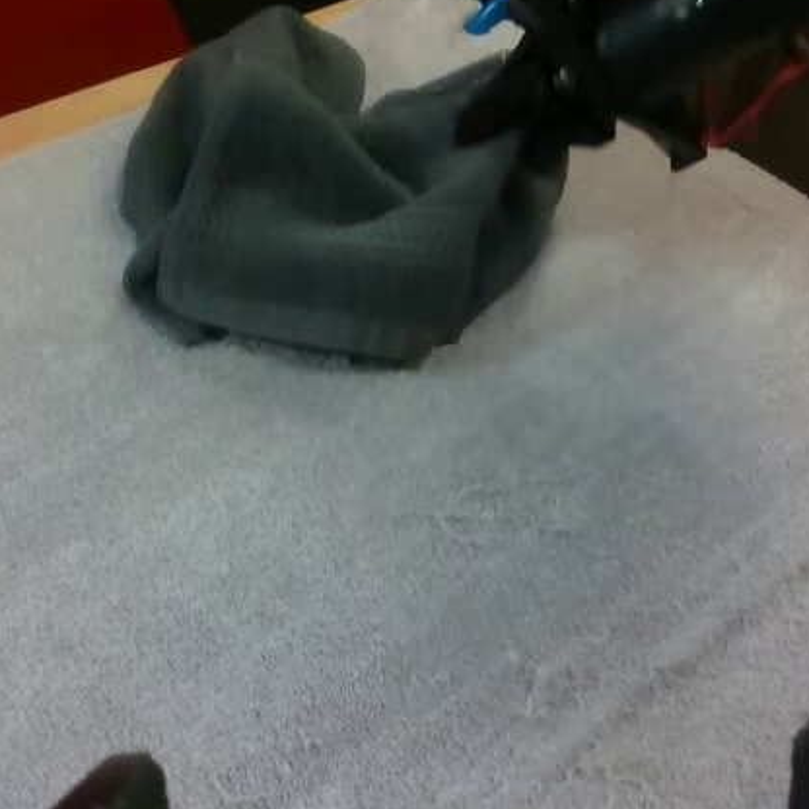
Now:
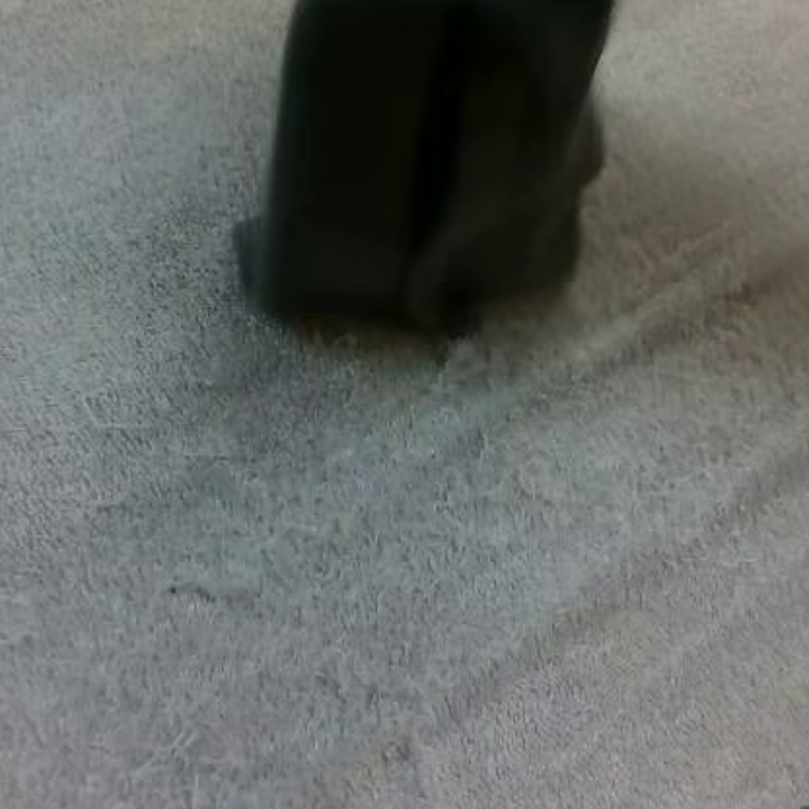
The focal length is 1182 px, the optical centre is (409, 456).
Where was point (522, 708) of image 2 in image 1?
out of view
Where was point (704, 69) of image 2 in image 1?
[728, 368]
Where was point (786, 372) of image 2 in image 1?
out of view
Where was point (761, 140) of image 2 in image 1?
[793, 424]
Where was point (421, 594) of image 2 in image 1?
out of view
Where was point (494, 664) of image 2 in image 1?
out of view
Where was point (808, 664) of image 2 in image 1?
out of view
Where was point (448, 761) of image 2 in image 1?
out of view
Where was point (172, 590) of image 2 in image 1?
out of view
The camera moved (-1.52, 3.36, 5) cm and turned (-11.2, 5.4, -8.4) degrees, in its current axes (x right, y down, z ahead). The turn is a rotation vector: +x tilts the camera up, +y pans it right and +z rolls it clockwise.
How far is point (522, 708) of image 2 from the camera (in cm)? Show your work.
Same point in image 1: out of view, so can't triangulate
Estimated depth ≈ 36.4 cm
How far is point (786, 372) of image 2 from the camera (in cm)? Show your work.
Same point in image 1: out of view, so can't triangulate
Estimated depth ≈ 45.7 cm
